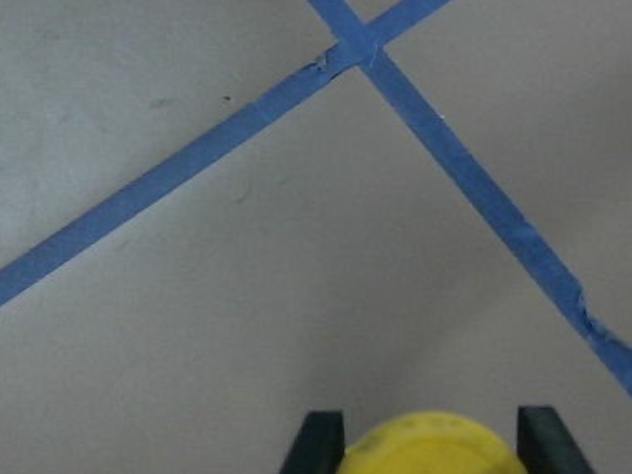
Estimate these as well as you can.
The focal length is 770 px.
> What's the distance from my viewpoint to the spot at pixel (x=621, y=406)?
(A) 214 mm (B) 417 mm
A
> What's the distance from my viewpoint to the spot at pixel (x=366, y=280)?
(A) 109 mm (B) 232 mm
B
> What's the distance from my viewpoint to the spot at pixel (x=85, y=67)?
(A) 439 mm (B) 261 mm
B
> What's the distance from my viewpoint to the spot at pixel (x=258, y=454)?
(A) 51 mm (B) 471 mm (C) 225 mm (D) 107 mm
C
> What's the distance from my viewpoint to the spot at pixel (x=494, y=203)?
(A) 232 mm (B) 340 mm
A
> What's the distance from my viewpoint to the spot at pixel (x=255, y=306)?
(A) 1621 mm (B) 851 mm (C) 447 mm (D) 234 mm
D
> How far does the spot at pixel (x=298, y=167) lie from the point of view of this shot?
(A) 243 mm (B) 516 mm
A
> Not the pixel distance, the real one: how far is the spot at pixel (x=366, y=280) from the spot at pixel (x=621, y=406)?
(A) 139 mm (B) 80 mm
B
